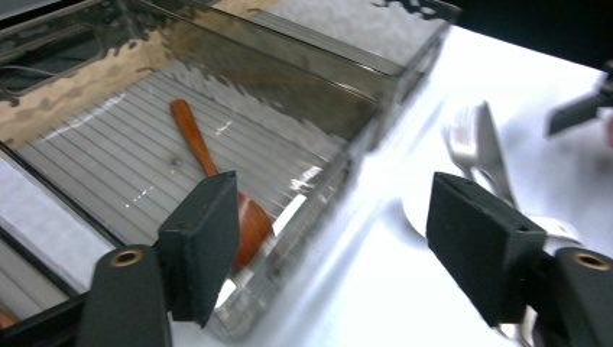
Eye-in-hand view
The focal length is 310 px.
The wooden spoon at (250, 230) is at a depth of 0.20 metres.
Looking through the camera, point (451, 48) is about 0.38 metres away.
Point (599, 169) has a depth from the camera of 0.27 metres.
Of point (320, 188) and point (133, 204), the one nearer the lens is point (320, 188).
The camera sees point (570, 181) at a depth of 0.26 metres.
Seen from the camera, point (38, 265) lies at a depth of 0.19 metres.
